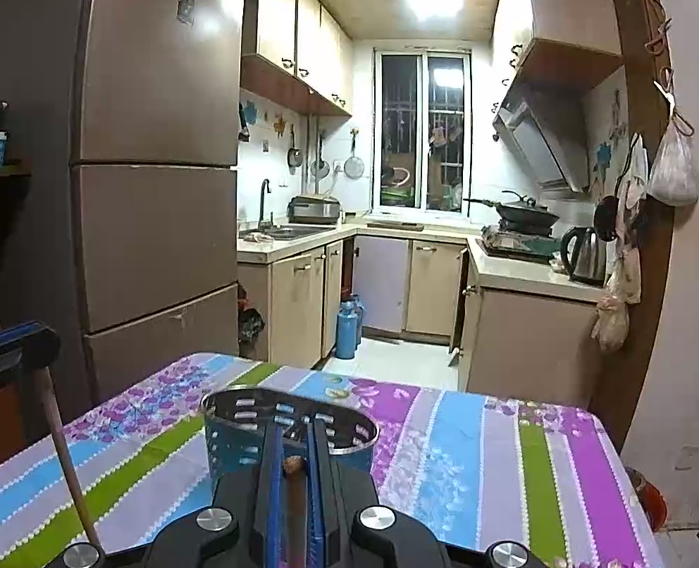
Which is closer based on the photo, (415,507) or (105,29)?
(415,507)

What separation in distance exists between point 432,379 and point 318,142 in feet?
6.65

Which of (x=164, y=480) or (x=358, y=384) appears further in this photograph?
(x=358, y=384)

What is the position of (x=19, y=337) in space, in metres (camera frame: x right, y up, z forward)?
(-0.135, -0.020, 0.140)

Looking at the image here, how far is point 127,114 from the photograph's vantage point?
2.540 feet

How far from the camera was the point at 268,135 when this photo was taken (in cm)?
275.3

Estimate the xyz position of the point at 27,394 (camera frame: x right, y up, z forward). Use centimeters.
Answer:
(-79.1, -26.4, 83.6)

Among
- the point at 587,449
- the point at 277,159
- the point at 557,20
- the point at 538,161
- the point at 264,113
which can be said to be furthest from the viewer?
the point at 277,159

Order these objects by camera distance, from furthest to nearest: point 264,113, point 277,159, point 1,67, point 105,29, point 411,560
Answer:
point 277,159 > point 264,113 > point 1,67 > point 105,29 > point 411,560

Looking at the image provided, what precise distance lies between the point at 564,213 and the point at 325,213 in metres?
1.64

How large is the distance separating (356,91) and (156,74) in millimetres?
2681

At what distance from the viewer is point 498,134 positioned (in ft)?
10.04

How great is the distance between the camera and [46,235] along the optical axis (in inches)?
29.80

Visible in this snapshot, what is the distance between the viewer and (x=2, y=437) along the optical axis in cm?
74.4

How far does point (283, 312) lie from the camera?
1863mm

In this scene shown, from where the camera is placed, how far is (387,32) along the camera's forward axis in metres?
2.95

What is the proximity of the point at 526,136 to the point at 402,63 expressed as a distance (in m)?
1.46

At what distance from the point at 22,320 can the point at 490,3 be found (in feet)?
9.41

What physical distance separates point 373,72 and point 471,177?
3.724ft

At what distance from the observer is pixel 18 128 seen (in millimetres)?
753

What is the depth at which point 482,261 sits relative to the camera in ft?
5.71

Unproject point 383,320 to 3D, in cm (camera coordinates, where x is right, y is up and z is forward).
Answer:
(24.7, -26.3, 311.4)
